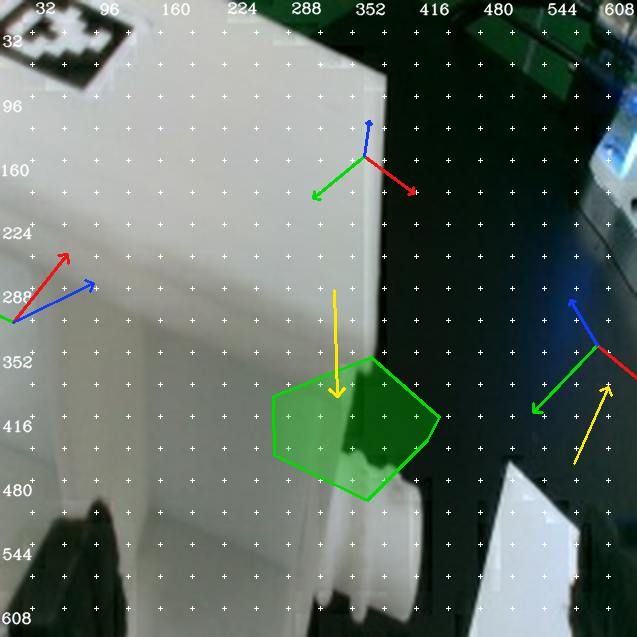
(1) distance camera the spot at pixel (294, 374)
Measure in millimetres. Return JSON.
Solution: {"value_mm": 74}
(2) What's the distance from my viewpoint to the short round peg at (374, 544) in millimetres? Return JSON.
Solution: {"value_mm": 121}
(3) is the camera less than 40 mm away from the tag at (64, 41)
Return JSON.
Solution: {"value": false}
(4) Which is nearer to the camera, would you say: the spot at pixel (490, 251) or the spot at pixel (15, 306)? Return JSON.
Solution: {"value": "spot at pixel (15, 306)"}
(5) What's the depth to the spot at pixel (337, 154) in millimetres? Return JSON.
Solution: {"value_mm": 90}
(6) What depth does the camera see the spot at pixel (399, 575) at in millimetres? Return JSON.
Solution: {"value_mm": 121}
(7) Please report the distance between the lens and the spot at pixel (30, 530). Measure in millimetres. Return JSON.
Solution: {"value_mm": 166}
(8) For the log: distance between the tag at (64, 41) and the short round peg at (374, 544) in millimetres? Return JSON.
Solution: {"value_mm": 97}
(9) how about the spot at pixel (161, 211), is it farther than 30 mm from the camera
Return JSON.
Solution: {"value": true}
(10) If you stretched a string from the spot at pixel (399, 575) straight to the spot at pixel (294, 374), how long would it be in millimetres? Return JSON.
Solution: {"value_mm": 64}
